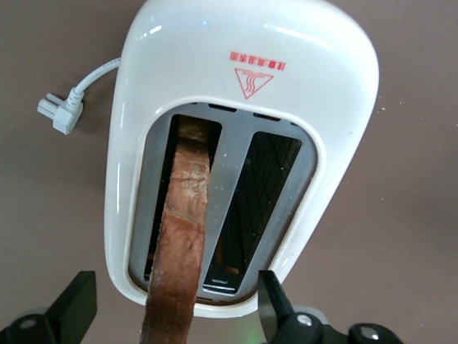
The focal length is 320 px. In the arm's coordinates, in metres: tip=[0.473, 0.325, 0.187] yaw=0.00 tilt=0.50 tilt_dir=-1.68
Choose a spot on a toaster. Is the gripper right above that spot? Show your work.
Toaster: at (233, 52)
Spot straight below the gripper: (197, 116)
Offset right in the picture ≈ 0.026 m
Offset up in the picture ≈ 0.107 m
Picture right, in the arm's axes = (cos(yaw), sin(yaw)) = (cos(0.00), sin(0.00)) = (1.000, 0.000)
Picture up, in the arm's axes = (-sin(yaw), cos(yaw)) = (0.000, 1.000)
Move = offset right · picture right + offset up · picture up = 0.026 · (1.000, 0.000) + 0.107 · (0.000, 1.000) = (0.026, 0.107) m
Goal = tip + move = (0.473, 0.325) + (0.026, 0.107) = (0.499, 0.432) m
Length of the move = √(0.026² + 0.107²) = 0.110 m
Lined up (within 0.02 m)? 0.110 ≥ 0.02, so no
